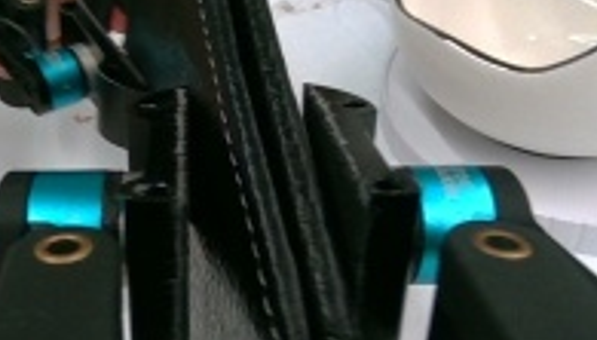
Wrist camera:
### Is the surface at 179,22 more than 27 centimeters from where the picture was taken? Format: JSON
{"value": false}

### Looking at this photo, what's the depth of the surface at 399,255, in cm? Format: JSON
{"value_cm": 8.7}

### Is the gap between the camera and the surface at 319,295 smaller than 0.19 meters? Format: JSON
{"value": true}

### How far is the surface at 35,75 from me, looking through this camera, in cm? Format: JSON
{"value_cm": 16.9}

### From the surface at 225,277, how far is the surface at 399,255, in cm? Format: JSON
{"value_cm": 2.8}

